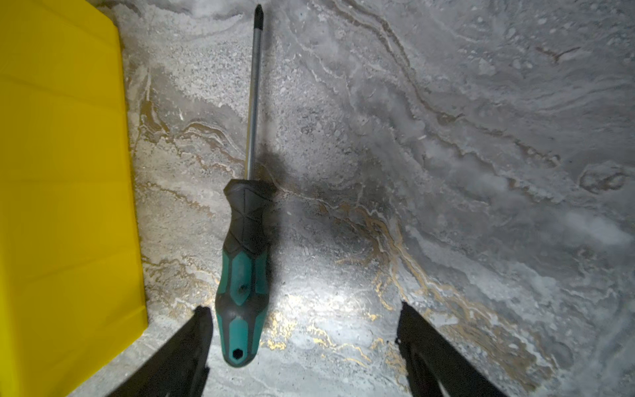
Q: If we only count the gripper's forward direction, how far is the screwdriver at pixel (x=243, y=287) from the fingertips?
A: 3.1 centimetres.
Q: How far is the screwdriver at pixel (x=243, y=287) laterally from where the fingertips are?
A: Left by 3.6 centimetres.
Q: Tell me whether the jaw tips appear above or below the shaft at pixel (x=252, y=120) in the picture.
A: Below.
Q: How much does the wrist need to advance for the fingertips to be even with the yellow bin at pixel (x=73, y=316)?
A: 2.2 centimetres.
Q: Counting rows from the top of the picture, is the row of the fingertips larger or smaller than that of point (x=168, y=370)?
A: Smaller.
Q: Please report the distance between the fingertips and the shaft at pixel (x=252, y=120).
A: 11.2 centimetres.
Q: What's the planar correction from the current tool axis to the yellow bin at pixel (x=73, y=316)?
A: Left by 13.0 centimetres, down by 2.6 centimetres.
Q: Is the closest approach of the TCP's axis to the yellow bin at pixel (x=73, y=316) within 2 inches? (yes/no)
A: No.
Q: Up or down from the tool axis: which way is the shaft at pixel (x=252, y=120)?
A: Up.
